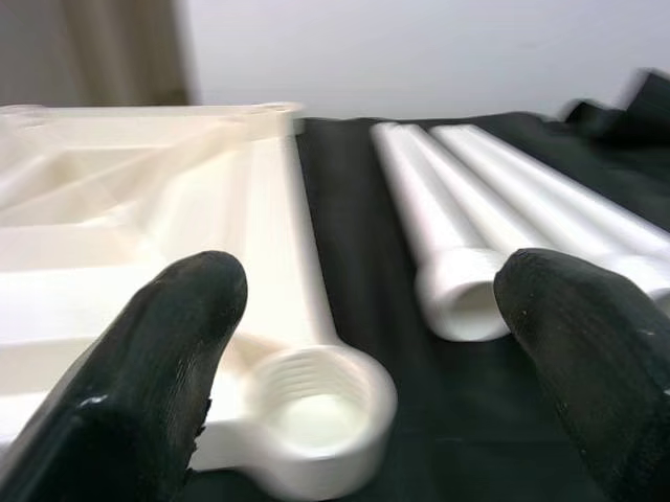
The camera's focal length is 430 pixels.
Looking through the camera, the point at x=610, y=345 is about 65 mm away.
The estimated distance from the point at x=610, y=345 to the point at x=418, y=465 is 130 mm.
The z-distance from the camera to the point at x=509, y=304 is 98 mm.
